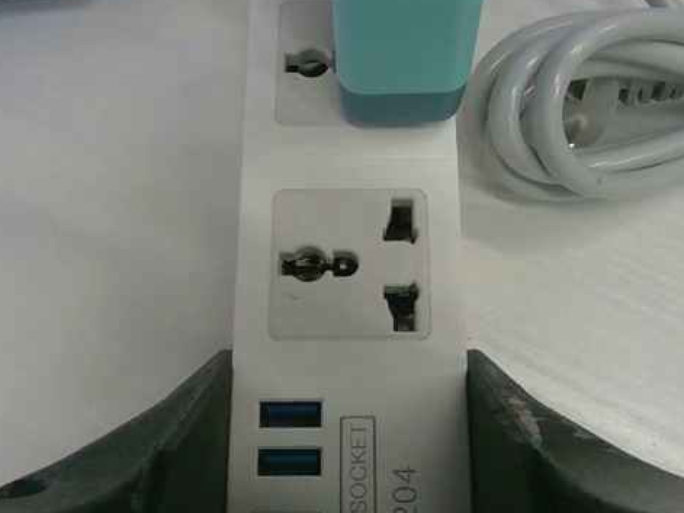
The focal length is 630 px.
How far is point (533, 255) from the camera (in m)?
0.173
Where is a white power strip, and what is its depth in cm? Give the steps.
Position in the image: (349, 461)
Edges: (237, 295), (461, 295)
Apparent span = 461 − 237 = 224 px
Actual span ≈ 4.7 cm
Distance = focal length × actual span / apparent span = 630 × 4.7 / 224 = 13.2 cm
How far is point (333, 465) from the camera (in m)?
0.121
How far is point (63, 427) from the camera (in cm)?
15.9
